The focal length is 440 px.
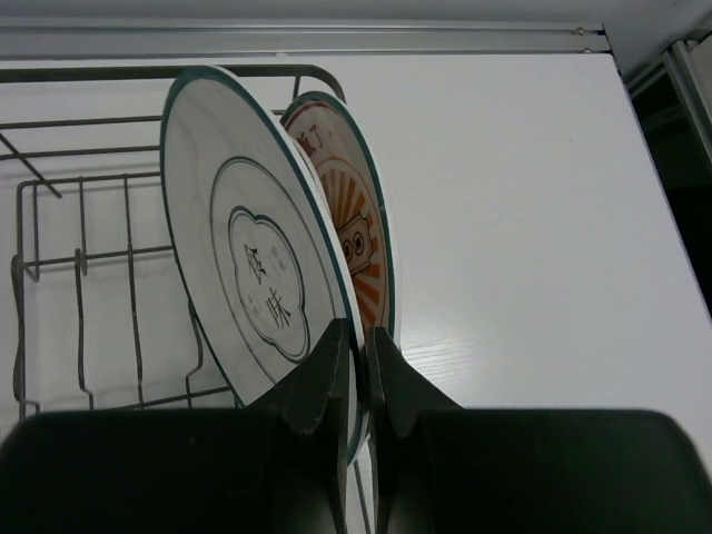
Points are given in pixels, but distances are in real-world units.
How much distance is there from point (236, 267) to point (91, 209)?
20.0cm

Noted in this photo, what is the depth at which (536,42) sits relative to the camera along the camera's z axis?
514 millimetres

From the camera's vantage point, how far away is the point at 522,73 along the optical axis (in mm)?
479

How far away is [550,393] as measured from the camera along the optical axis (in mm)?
384

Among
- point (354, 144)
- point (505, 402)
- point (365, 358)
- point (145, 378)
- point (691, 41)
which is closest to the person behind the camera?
point (365, 358)

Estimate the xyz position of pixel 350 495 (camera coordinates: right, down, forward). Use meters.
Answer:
(-0.010, 0.167, 0.325)

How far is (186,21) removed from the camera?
429 mm

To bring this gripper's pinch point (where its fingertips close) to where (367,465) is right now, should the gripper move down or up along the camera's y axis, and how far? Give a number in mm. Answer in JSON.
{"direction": "down", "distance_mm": 126}

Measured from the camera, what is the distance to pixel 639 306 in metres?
0.43

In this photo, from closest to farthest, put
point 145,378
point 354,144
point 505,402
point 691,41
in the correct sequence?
point 354,144 < point 145,378 < point 505,402 < point 691,41

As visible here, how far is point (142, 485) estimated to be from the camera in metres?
0.03

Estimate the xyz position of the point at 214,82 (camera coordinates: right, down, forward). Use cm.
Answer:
(-5.7, -7.2, 16.6)

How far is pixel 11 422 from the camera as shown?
33 millimetres

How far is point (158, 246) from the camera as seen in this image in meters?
0.34

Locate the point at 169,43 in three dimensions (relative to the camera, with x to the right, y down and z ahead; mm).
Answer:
(-185, -217, 412)

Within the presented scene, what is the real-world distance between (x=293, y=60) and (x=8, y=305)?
325mm

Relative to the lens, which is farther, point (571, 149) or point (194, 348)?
point (571, 149)

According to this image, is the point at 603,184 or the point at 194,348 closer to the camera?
the point at 194,348

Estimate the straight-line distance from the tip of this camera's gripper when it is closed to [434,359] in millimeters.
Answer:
235

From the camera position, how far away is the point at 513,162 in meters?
0.44

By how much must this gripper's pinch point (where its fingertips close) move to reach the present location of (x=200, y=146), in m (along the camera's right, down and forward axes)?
(-0.071, -0.079, 0.048)

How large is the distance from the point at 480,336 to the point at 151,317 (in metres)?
0.27

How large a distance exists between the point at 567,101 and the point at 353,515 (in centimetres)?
46.6

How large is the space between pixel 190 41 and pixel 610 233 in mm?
459

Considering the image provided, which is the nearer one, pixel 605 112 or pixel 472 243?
pixel 472 243

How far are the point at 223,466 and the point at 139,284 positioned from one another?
1.123 ft

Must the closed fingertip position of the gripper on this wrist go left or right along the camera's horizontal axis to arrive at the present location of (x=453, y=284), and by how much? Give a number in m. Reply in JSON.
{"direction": "right", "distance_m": 0.083}
